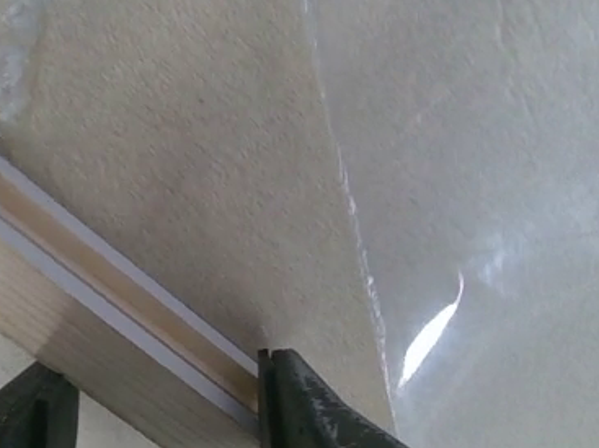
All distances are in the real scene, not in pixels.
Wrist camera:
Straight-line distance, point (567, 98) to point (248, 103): 64 millimeters.
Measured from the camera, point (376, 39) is 135 millimeters away.
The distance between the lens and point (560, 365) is 173 millimeters.
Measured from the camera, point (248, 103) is 135 millimeters away.
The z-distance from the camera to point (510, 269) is 160 millimeters.
